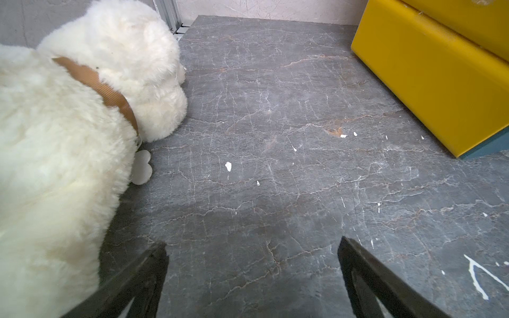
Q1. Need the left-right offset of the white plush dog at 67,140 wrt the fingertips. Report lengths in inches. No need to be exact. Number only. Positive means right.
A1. -4

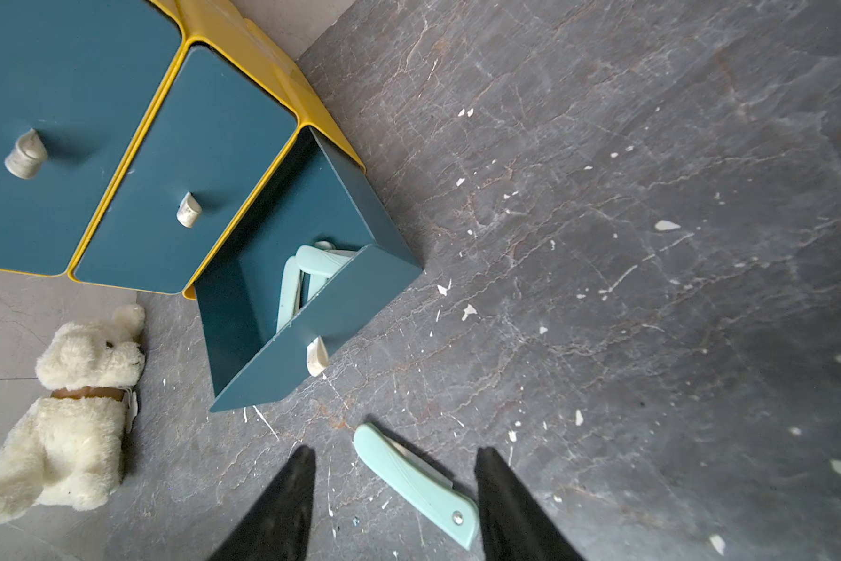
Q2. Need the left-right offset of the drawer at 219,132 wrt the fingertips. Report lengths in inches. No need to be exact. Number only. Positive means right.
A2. -5

